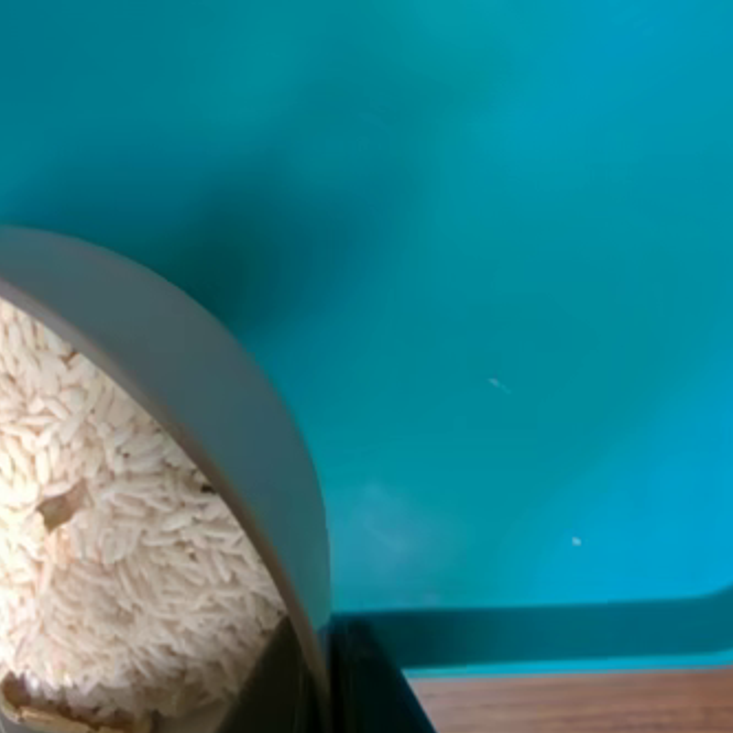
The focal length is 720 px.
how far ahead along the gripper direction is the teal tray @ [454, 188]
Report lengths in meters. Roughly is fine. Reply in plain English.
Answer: The forward offset of the teal tray @ [454, 188] from the gripper's fingertips along the tool axis is 0.12 m.
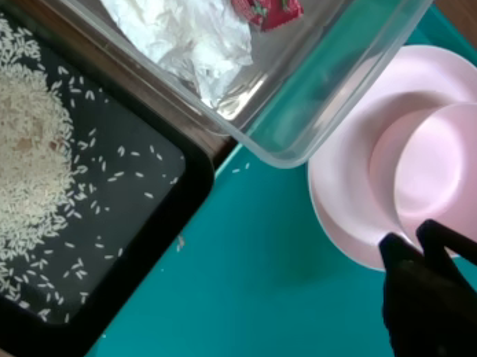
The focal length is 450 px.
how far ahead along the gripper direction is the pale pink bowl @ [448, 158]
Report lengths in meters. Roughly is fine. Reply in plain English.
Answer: The forward offset of the pale pink bowl @ [448, 158] from the gripper's fingertips along the tool axis is 0.26 m.
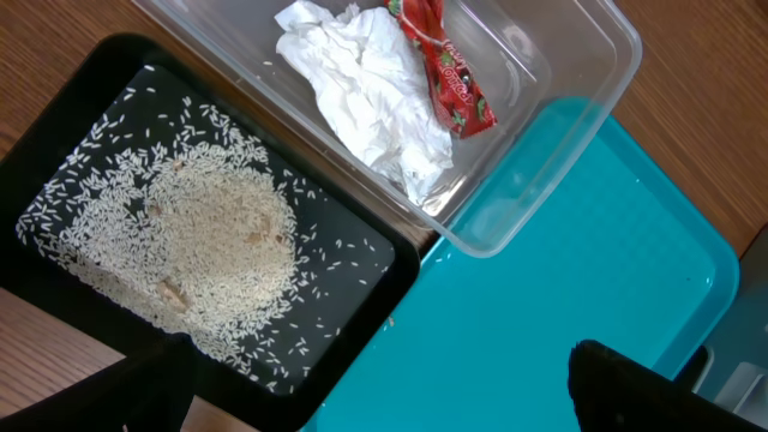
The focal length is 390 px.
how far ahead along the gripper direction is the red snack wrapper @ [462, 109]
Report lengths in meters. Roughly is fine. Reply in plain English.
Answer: The forward offset of the red snack wrapper @ [462, 109] from the gripper's fingertips along the tool axis is 0.23 m.
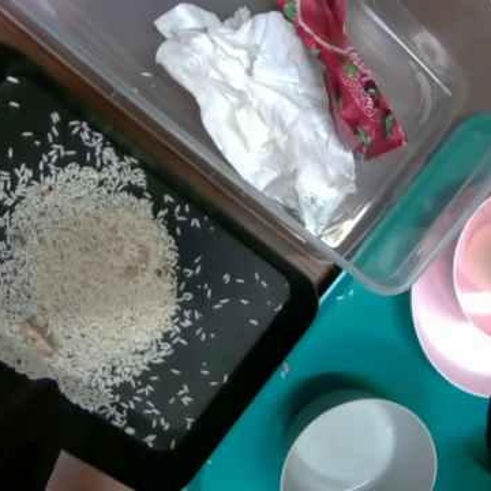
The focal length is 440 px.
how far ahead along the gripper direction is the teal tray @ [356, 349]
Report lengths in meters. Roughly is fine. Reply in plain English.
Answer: The forward offset of the teal tray @ [356, 349] from the gripper's fingertips along the tool axis is 0.22 m.
